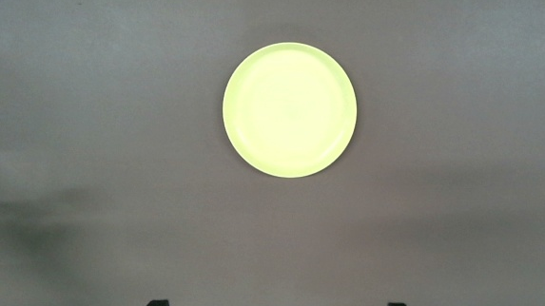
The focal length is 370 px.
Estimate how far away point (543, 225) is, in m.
0.57
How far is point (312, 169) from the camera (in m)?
0.54
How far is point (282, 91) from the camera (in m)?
0.52
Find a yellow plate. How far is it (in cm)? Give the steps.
Position in the image: (289, 108)
Endpoints: (290, 43), (290, 178)
Span in the image = 178 - 43 = 135 px
Real span ≈ 18.8 cm
Distance from the camera = focal length * real span / span in the image = 370 * 18.8 / 135 = 51.5 cm
